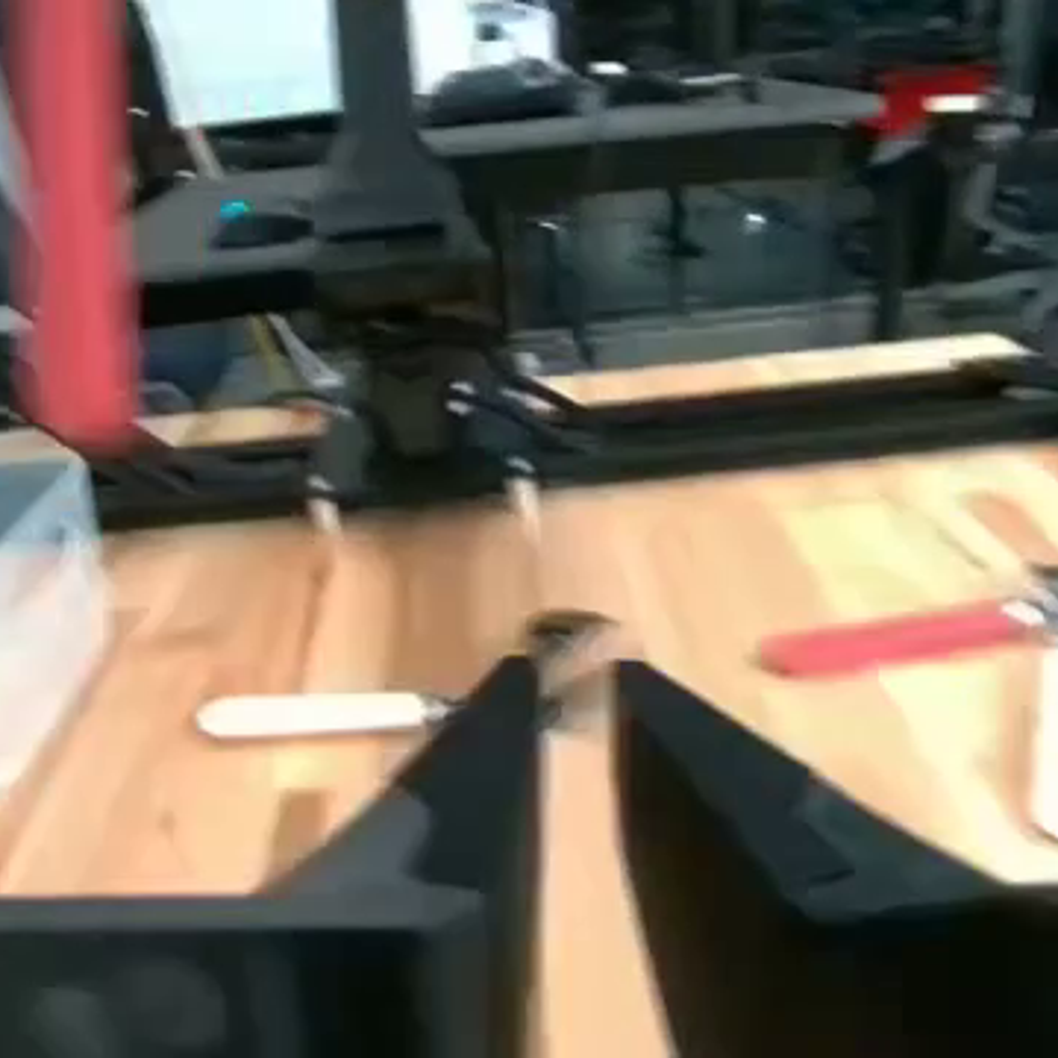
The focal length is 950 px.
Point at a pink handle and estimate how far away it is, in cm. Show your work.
Position in the image: (938, 633)
Edges: (762, 662), (1020, 621)
Size in pixels = sqrt((1020 - 762)^2 + (662 - 621)^2) = 261 px
True size: about 10.4 cm
Distance = focal length * true size / size in pixels = 950 * 10.4 / 261 = 37.9 cm
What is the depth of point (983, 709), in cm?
33.6
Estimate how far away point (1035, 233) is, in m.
3.023
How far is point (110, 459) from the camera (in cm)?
52.9
